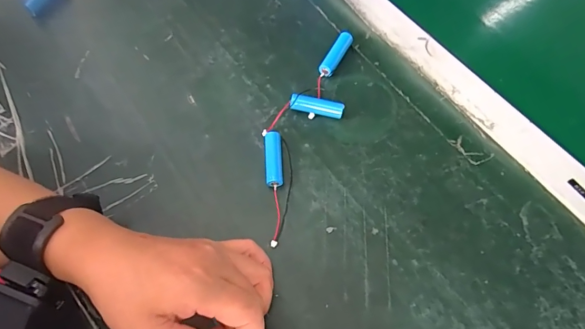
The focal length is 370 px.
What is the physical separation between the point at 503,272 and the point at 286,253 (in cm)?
17.4

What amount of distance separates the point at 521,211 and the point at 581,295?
0.075 meters

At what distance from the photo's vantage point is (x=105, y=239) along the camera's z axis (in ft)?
0.774

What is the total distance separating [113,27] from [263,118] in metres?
0.199

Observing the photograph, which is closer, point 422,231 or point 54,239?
point 54,239

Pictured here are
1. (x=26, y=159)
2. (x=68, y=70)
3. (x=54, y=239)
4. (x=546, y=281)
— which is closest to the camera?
(x=54, y=239)

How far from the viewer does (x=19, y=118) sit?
35.1 centimetres

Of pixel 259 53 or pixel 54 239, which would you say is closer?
pixel 54 239

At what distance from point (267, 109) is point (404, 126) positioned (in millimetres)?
131

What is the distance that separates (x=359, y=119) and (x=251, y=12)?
17.0 centimetres

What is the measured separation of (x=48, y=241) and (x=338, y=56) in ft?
0.972

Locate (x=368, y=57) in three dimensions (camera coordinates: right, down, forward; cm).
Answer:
(7.7, -10.9, 39.3)

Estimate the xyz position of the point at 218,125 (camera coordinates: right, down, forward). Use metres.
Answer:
(-0.071, -0.036, 0.355)

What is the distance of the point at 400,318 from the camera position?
0.927ft

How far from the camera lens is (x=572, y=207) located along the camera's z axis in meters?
0.322

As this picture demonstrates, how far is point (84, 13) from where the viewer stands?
415mm

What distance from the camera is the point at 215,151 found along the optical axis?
13.52 inches

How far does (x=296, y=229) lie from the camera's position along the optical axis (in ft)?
1.025

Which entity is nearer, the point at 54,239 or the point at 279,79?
the point at 54,239

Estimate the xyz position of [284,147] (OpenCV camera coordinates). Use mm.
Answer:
(-8, -15, 346)

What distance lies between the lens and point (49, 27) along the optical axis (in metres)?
0.406

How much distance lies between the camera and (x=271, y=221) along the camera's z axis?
0.314 metres

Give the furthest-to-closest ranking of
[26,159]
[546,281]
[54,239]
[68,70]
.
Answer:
[68,70] > [26,159] > [546,281] > [54,239]
